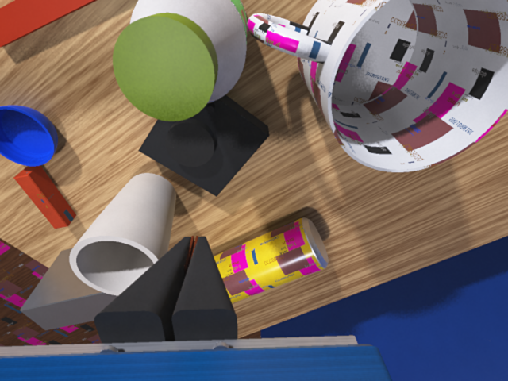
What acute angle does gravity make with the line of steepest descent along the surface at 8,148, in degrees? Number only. 15
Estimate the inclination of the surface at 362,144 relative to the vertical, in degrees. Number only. 0
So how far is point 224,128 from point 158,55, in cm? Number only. 14.5
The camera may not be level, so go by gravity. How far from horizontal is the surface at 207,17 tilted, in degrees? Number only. 68
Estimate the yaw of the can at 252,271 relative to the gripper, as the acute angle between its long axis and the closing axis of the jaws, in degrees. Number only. 31
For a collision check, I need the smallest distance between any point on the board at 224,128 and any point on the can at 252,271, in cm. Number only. 6.5
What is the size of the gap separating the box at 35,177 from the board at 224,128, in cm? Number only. 10.1
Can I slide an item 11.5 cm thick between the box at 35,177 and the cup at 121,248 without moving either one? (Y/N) N
